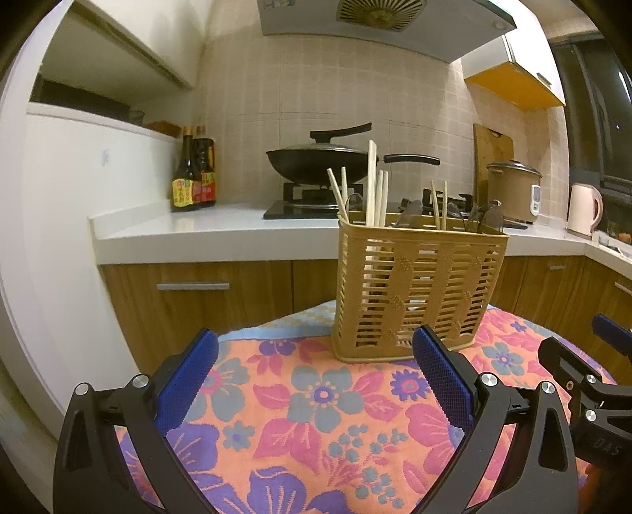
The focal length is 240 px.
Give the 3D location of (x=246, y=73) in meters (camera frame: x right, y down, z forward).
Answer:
(-0.279, -0.757, 0.728)

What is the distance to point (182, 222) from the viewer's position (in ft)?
1.447

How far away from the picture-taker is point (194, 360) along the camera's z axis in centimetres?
8.2

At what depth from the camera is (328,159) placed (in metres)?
0.523

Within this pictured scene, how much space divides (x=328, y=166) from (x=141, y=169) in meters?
0.490

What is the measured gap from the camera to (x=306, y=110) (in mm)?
812

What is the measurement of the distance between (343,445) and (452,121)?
4.047 ft

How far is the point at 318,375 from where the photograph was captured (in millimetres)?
223

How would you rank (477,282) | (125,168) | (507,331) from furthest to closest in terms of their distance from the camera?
1. (125,168)
2. (507,331)
3. (477,282)

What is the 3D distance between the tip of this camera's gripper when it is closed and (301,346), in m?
0.148

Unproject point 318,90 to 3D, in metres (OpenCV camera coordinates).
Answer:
(0.011, -0.680, 0.789)

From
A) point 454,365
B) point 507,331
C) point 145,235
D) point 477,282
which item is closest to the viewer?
point 454,365

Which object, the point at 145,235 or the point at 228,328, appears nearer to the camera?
the point at 145,235

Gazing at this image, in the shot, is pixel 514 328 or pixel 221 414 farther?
pixel 514 328

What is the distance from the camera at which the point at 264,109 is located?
2.601ft

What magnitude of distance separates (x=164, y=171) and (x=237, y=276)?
50.6 cm

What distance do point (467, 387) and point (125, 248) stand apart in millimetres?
482

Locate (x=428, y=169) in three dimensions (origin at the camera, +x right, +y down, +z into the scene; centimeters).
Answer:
(49.4, -41.1, 92.9)

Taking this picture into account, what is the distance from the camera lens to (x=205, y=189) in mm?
714

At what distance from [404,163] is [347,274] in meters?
0.896

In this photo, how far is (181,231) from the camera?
35.0 centimetres

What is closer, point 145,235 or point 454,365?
point 454,365

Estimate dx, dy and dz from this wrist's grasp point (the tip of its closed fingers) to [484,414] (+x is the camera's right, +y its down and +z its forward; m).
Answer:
(0.049, 0.009, -0.084)

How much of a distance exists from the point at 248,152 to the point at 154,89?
502 millimetres

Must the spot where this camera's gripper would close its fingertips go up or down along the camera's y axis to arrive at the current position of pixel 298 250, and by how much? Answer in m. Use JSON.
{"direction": "up", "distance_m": 0.053}

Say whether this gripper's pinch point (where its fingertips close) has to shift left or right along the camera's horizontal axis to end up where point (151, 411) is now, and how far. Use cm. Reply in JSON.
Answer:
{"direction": "left", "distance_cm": 5.0}

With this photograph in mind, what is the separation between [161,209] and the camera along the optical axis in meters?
0.597
